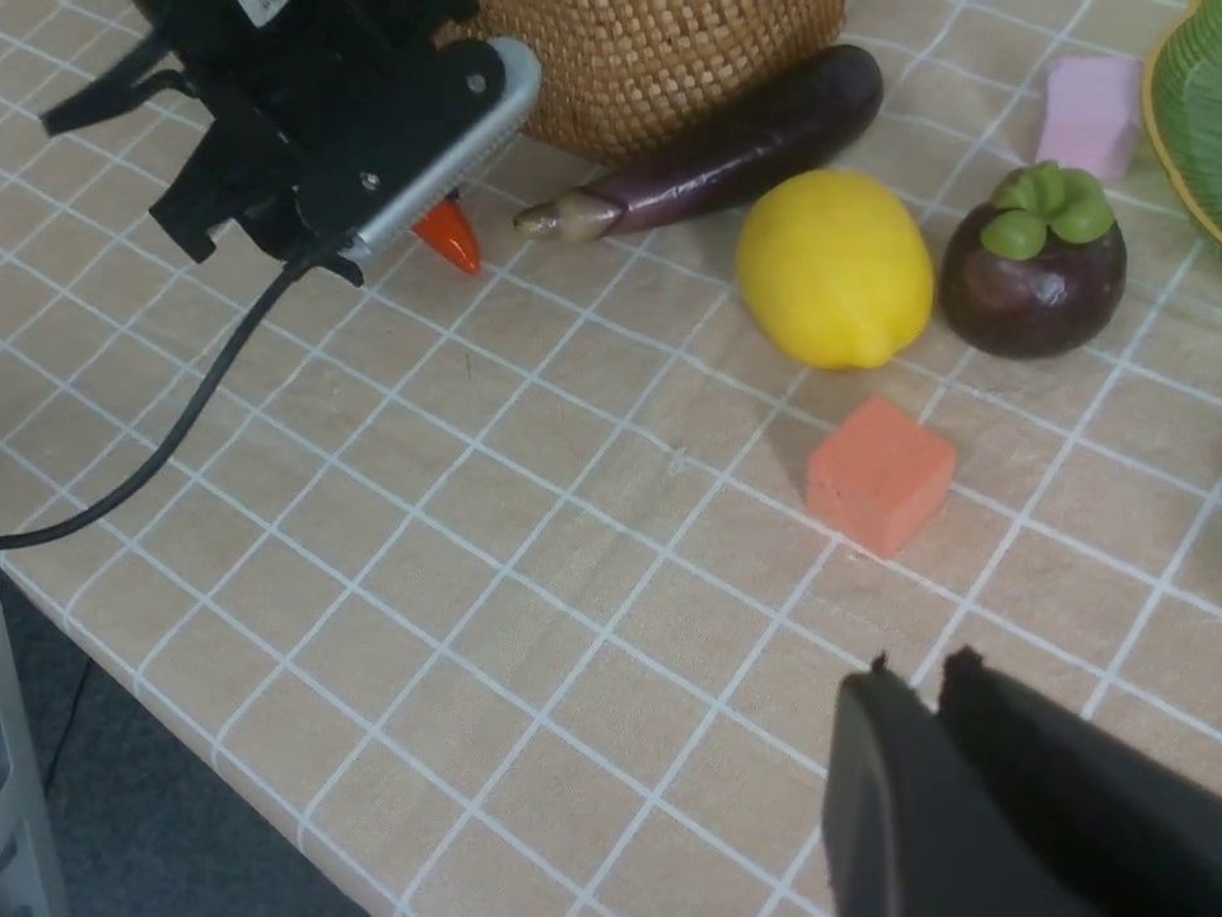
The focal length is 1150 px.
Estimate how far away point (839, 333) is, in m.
0.429
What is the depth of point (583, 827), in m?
0.392
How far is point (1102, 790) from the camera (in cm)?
8.6
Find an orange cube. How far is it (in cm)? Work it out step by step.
Position in the image: (881, 475)
Edge pixels: (843, 532), (916, 419)
Apparent size = √((916 − 843)² + (532 − 419)²) = 135 px
Physical size ≈ 4.8 cm
Distance = focal length × physical size ÷ apparent size = 1150 × 4.8 ÷ 135 = 40.9 cm
